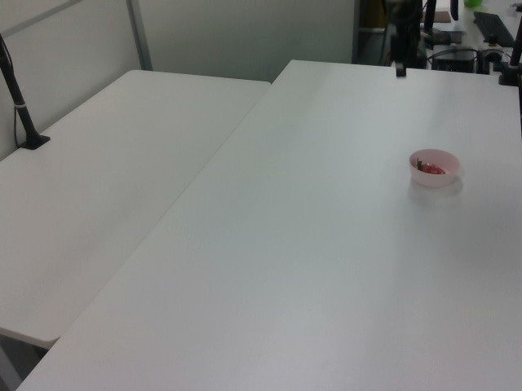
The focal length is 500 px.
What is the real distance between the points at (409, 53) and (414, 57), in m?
0.015
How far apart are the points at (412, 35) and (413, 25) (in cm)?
4.1
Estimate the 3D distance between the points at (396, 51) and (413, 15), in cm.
8.1
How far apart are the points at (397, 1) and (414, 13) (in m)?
0.051
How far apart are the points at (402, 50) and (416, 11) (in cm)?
8.3
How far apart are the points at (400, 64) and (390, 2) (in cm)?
13.1
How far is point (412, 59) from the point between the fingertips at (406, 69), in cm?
4.4
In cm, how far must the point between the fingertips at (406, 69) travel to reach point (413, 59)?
4.4
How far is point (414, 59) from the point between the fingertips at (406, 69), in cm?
4.5
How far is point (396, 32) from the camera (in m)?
1.074
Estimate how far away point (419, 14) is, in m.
1.055
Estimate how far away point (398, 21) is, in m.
1.062
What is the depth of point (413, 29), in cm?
110.0
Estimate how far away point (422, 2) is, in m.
1.052
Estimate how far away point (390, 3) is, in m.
1.057
